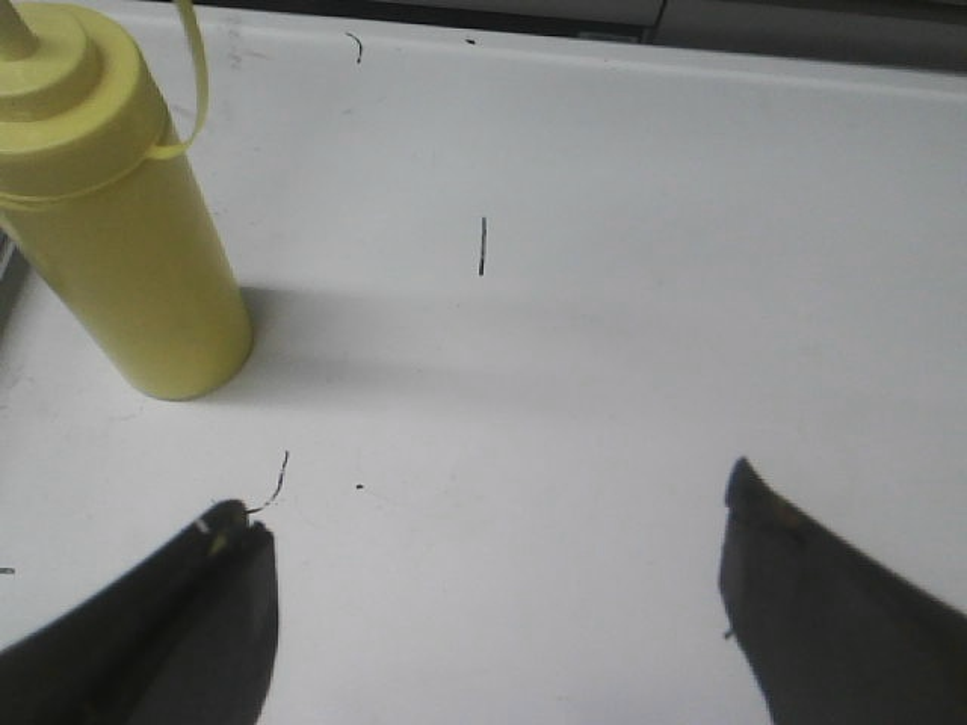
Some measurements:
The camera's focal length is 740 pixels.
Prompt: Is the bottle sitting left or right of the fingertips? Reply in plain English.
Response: Pretty sure it's left.

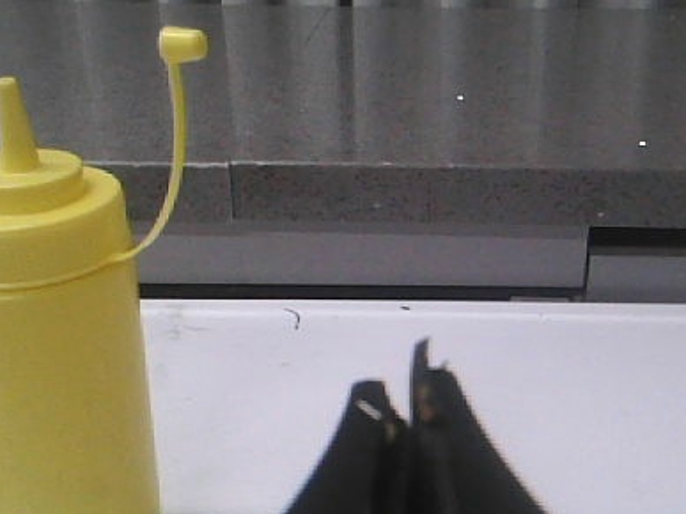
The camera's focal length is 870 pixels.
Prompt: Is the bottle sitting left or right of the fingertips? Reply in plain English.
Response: Pretty sure it's left.

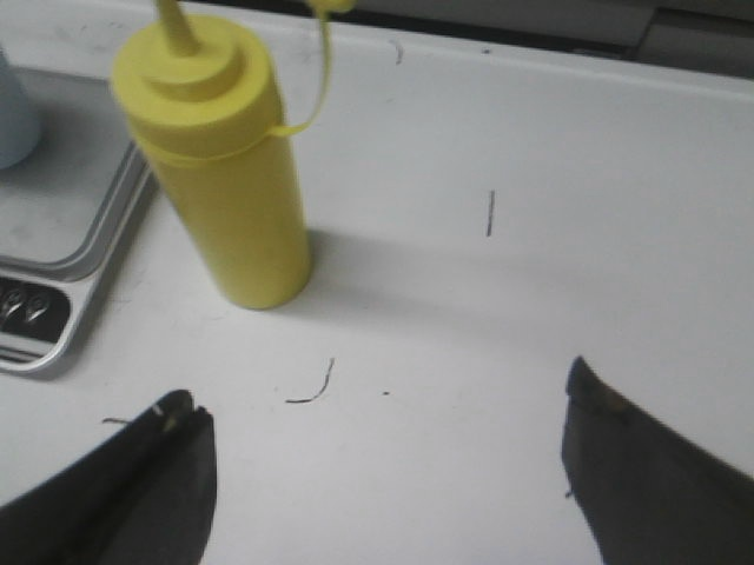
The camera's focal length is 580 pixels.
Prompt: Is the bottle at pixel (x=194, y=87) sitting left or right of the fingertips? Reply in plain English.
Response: Pretty sure it's left.

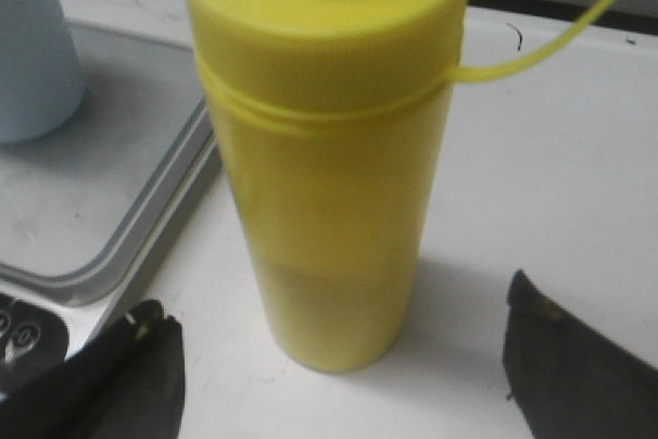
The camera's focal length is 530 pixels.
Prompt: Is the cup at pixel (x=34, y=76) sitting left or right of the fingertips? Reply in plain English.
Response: Pretty sure it's left.

